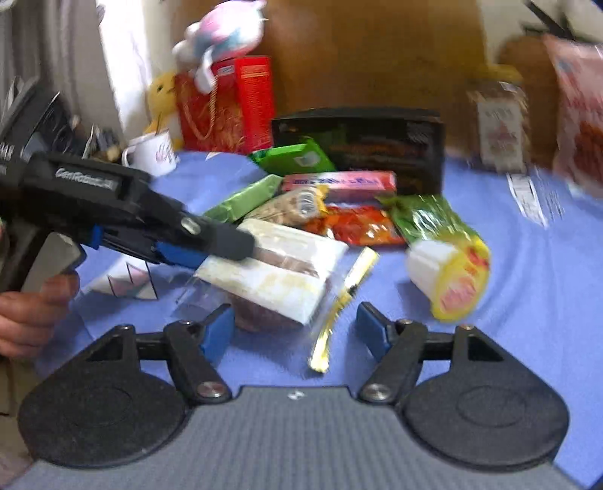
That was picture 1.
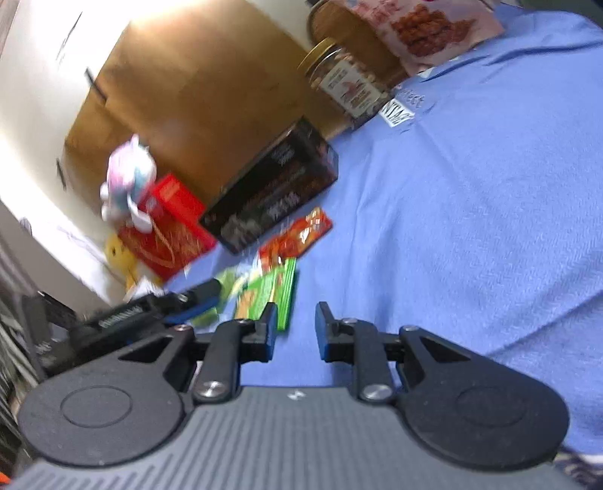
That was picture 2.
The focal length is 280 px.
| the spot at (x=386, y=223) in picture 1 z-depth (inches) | 9 |
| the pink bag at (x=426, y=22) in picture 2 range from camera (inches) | 11 |
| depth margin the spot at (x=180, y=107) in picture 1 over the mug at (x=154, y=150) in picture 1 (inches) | 3 |
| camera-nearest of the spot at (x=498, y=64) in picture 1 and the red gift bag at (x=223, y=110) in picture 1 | spot at (x=498, y=64) in picture 1 |
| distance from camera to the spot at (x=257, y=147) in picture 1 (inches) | 21 |
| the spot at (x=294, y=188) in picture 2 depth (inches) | 14 |
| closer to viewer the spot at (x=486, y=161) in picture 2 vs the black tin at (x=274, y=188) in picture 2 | spot at (x=486, y=161) in picture 2 |
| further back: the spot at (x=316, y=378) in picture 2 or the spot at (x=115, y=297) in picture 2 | spot at (x=115, y=297) in picture 2 |
